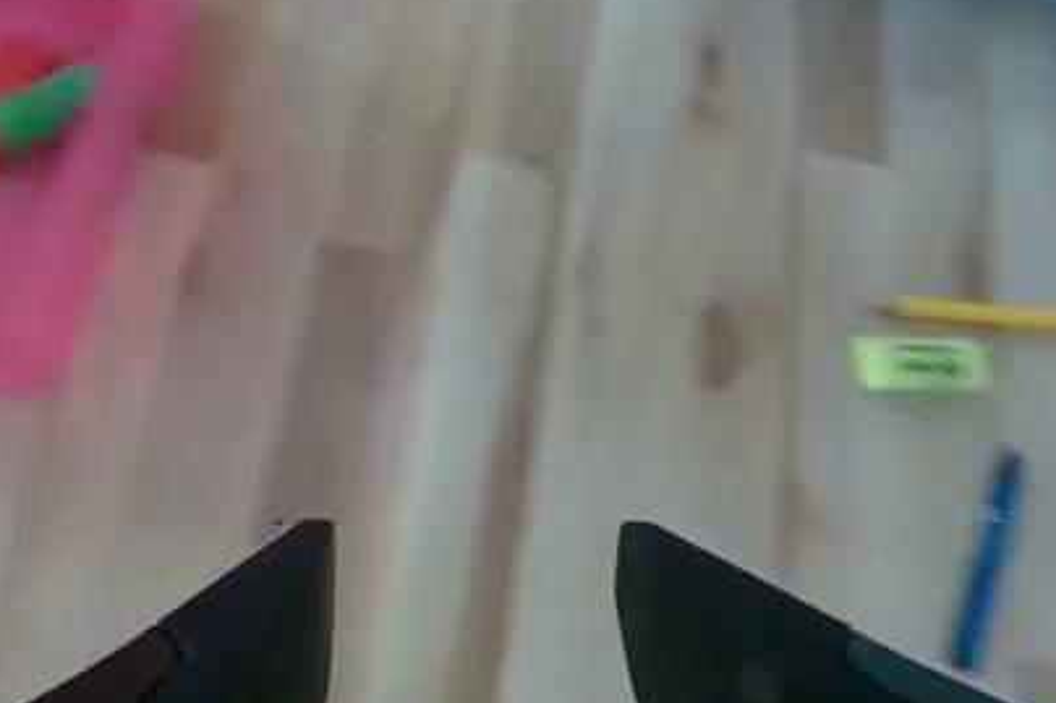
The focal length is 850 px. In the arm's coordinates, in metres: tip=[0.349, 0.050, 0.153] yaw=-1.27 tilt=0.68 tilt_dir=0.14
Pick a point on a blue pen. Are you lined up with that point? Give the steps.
Blue pen: at (991, 552)
Spot straight below the gripper: (377, 645)
Gap right in the image ≈ 0.224 m
Gap up in the image ≈ 0.034 m
Image right, in the arm's axes = (cos(yaw), sin(yaw)) = (cos(-1.27), sin(-1.27)) = (0.296, -0.955)
Image up, in the arm's axes = (-sin(yaw), cos(yaw)) = (0.955, 0.296)
Move = gap right × image right + gap up × image up = 0.224 × (0.296, -0.955) + 0.034 × (0.955, 0.296) = (0.099, -0.204) m
Target = tip + move = (0.349, 0.050) + (0.099, -0.204) = (0.448, -0.154) m
Length of the move = √(0.099² + (-0.204)²) = 0.227 m
Lined up (within 0.02 m)? 0.227 ≥ 0.02, so no
